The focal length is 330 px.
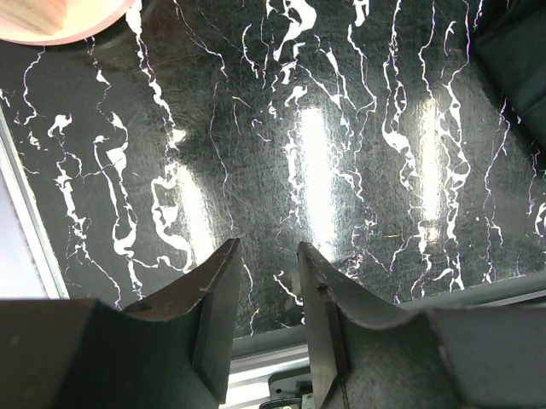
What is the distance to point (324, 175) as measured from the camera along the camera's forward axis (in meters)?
0.304

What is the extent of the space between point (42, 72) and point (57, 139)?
1.95 inches

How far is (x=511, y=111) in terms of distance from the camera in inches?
12.46

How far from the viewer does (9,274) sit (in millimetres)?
281

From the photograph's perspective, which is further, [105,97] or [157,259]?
[157,259]

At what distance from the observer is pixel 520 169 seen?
0.336 meters

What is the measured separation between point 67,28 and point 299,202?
8.46 inches

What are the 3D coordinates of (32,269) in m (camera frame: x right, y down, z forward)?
(-0.209, 0.054, 0.285)

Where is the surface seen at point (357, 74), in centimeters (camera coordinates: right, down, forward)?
(7.2, -11.4, 28.4)

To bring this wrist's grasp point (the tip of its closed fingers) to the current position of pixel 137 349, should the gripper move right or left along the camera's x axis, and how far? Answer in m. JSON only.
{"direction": "left", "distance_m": 0.018}

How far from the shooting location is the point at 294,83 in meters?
0.277

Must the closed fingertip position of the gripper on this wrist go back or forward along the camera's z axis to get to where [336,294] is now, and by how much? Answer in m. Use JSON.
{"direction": "back", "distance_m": 0.062}

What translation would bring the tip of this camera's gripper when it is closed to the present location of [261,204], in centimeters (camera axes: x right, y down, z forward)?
(-1.0, -2.2, 15.3)

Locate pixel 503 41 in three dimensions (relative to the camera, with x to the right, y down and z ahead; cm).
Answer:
(20.1, -14.6, 28.8)

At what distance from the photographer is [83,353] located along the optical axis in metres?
0.035

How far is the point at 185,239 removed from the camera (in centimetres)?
29.9

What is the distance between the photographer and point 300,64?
274mm

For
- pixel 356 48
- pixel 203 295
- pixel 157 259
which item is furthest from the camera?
pixel 157 259

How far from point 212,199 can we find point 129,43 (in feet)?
0.449

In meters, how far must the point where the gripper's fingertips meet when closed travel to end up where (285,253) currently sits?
0.172

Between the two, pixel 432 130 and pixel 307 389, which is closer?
pixel 432 130

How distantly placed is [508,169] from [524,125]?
4.5 cm

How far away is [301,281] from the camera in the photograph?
0.157 metres

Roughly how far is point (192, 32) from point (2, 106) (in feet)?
0.502

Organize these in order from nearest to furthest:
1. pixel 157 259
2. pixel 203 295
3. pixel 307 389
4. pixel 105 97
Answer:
pixel 203 295, pixel 105 97, pixel 157 259, pixel 307 389

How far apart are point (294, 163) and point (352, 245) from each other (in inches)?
4.05

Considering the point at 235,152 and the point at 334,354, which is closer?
the point at 334,354
